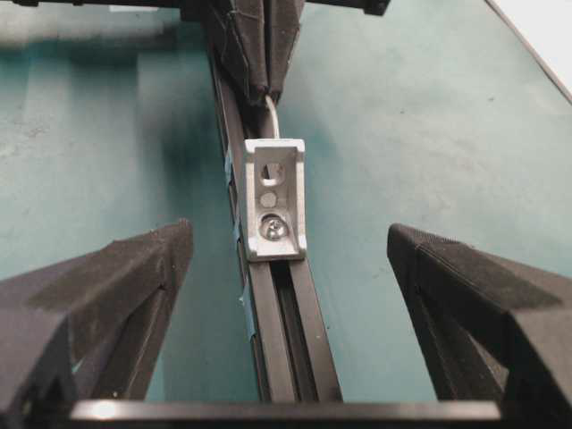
the black rail at (284, 358) depth value (mm) ... 157
viewer distance to pixel (319, 122) (mm) ... 292
distance from camera to pixel (321, 248) (mm) ... 235
